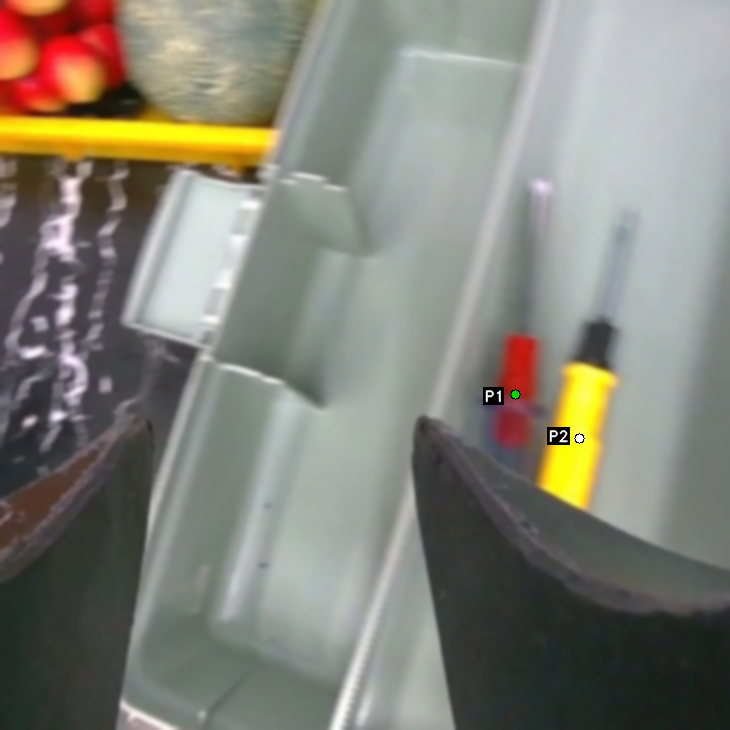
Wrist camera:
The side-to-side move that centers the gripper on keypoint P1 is 0.084 m to the right.
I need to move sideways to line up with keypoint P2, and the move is 0.106 m to the right.
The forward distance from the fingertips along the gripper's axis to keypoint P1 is 0.076 m.
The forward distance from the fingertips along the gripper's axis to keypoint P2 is 0.061 m.
